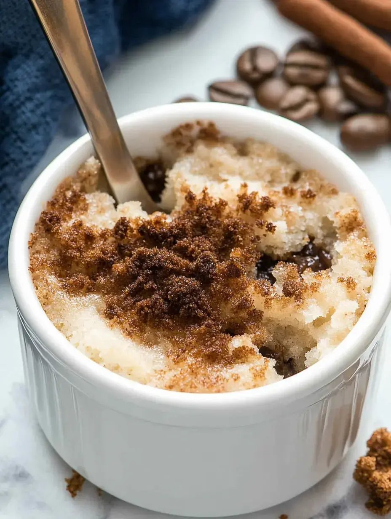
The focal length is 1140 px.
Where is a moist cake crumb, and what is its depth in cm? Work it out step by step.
Location: (205, 266)
Endpoints: (31, 269), (374, 261)
Span in pixels = √((374 - 31)² + (269 - 261)²) = 343 px
Physical span ≈ 7.9 cm
Depth = focal length · physical span / span in pixels = 1140 · 7.9 / 343 = 26.3 cm
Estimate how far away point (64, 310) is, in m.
0.257
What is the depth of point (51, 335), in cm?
24.5
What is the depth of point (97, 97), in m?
0.276
